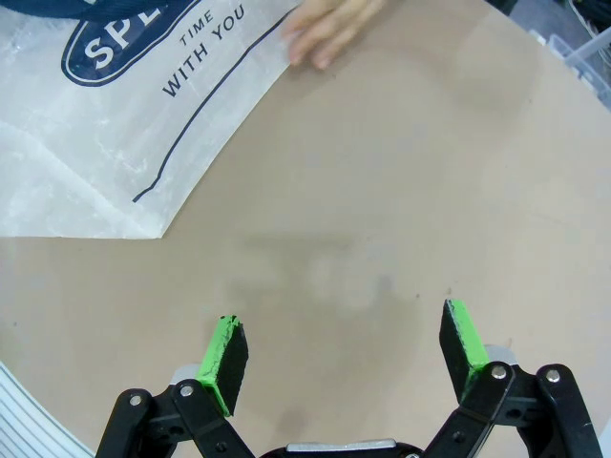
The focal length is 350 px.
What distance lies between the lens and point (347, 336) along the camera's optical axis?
24.3cm

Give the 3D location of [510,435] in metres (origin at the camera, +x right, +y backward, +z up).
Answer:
(0.188, -0.249, -0.190)

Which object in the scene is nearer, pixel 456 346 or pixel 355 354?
pixel 456 346

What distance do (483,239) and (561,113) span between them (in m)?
0.210

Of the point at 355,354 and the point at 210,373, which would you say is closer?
the point at 210,373

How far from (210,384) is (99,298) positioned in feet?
0.595

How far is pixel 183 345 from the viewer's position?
0.228 m

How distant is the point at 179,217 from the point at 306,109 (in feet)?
0.426

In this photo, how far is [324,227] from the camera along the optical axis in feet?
0.828

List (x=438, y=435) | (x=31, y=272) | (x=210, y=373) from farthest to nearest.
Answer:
1. (x=31, y=272)
2. (x=210, y=373)
3. (x=438, y=435)

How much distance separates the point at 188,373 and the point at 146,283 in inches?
6.01

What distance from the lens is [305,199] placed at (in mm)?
254

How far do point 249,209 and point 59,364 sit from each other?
20.2 cm

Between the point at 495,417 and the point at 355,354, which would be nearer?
the point at 495,417

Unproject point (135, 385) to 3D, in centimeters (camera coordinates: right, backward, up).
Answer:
(-13.1, -21.9, -11.3)

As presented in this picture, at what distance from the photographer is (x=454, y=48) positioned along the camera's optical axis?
295 millimetres

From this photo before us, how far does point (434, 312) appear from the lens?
0.255 metres

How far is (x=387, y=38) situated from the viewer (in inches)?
11.21

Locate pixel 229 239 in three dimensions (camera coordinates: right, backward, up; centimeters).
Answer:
(-5.8, -24.3, -0.3)

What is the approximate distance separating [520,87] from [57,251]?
0.469 metres

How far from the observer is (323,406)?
0.234m

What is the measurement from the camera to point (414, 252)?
0.259m

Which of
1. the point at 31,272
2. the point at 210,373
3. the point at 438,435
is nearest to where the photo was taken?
the point at 438,435
